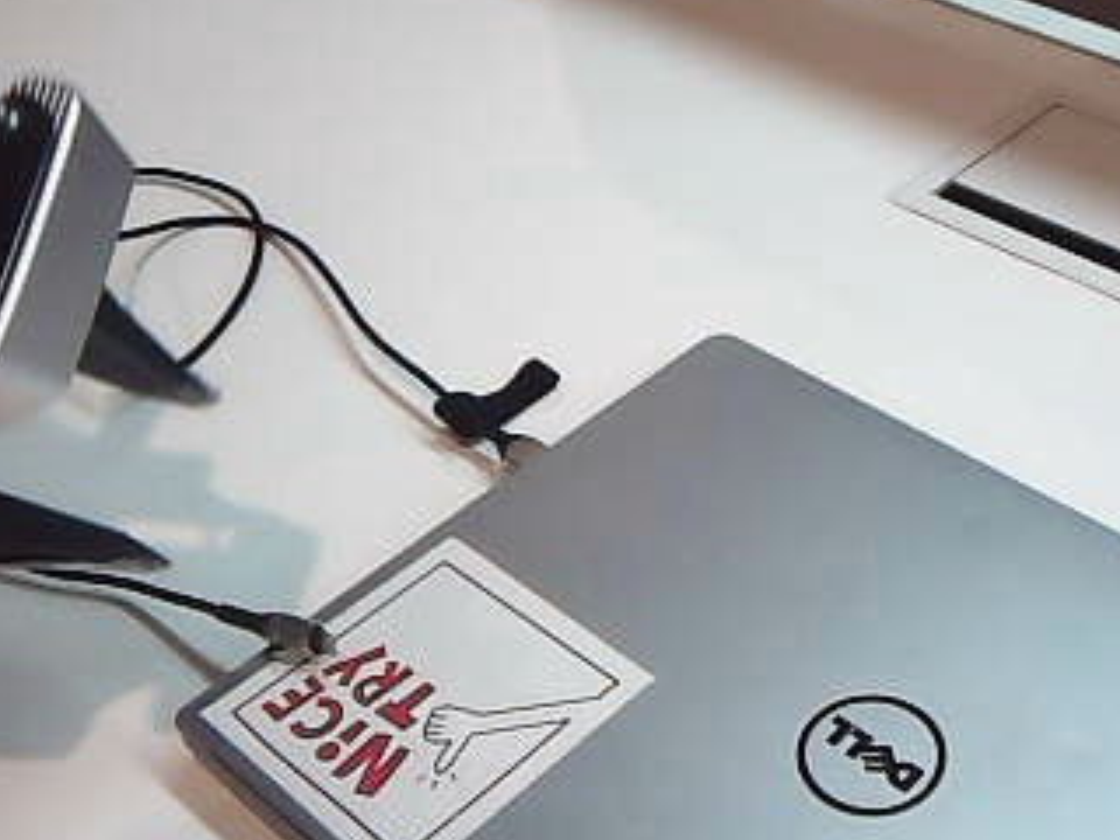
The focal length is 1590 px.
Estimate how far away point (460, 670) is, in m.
0.456
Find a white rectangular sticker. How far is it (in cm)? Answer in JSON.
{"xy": [460, 687], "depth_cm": 45.1}
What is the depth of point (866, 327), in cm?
60.2
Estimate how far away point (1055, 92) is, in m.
0.728
